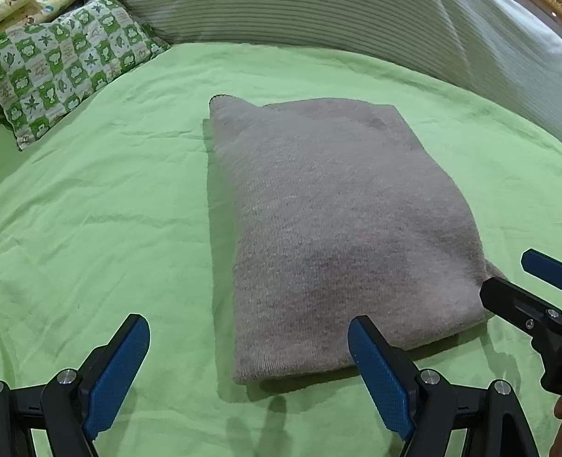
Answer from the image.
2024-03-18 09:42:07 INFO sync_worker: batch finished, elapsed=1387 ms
Need depth of the grey knit garment at column 337, row 230 from the camera. Use inches. Round it. Just the number.
7
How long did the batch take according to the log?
The batch took 1387 ms.
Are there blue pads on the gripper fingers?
Yes, the gripper fingers have blue pads.
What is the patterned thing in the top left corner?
A pillow
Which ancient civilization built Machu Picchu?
The Inca
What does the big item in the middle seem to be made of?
Soft fabric
